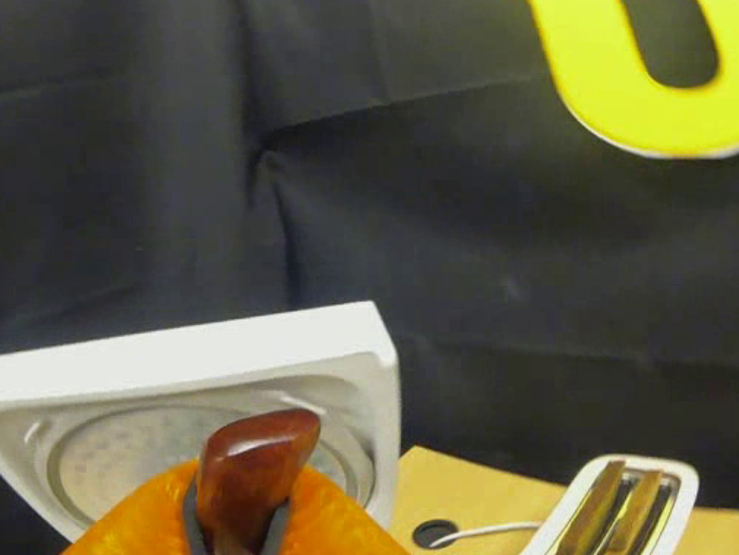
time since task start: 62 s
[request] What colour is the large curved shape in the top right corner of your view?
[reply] The curved shape is bright yellow.
[request] How far is the lid at (183, 390) from where the picture was taken?
[reply] approx. 15.9 centimeters
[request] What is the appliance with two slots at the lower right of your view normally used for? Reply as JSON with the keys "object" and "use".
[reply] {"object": "toaster", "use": "toasting slices of bread"}
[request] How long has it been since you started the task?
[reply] 62 seconds
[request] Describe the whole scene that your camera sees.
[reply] A creased dark cloth hangs behind a light wood-coloured table, with part of a bright curved shape at the top right. On the left is a white, raised lid-like part with a round inner panel, and on the right is a toaster with two slices in its slots. At the bottom, a glossy reddish-brown piece sits between bright orange parts.
[request] camera to pixel (469, 41) distance pls
[reply] approx. 53.3 centimeters
[request] From the camera, how far is pixel (502, 378)?
[reply] approx. 64.0 centimeters
[request] Given 4 centimeters, is the spot at (249, 485) nearer the camera than that?
[reply] no
